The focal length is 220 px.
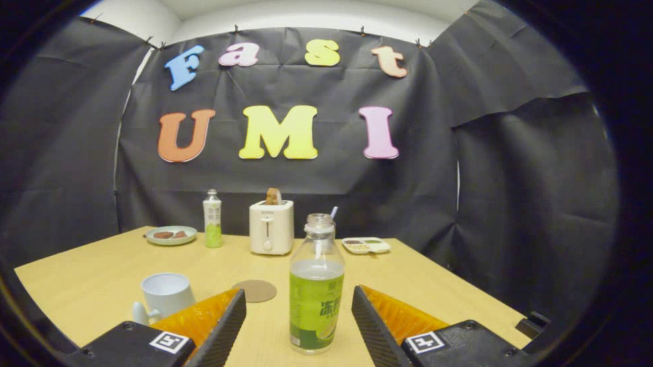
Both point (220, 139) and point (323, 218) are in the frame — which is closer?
point (323, 218)

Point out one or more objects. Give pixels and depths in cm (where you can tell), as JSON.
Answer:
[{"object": "bottle", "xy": [316, 285], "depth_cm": 18.5}, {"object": "table", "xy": [88, 277]}]

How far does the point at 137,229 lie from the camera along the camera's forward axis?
64.6 cm

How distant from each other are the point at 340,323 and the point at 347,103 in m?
1.002

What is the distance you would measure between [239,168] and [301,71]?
2.148 ft

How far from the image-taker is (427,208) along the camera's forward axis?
957 mm

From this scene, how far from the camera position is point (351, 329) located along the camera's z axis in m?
0.247

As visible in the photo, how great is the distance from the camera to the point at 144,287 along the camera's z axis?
16.9 centimetres

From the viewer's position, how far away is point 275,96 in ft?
3.099

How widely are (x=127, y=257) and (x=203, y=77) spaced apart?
1.058m

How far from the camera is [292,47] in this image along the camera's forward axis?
3.236 feet

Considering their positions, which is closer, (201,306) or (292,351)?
(201,306)

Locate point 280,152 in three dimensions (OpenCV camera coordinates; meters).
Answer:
(-0.200, -0.156, 0.920)

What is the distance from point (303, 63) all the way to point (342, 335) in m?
1.249

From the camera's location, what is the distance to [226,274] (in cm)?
41.9

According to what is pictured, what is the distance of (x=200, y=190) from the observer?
2.768 feet

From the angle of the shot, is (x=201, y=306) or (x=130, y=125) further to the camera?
(x=130, y=125)

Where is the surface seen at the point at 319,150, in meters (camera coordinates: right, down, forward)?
(-0.029, -0.166, 0.942)
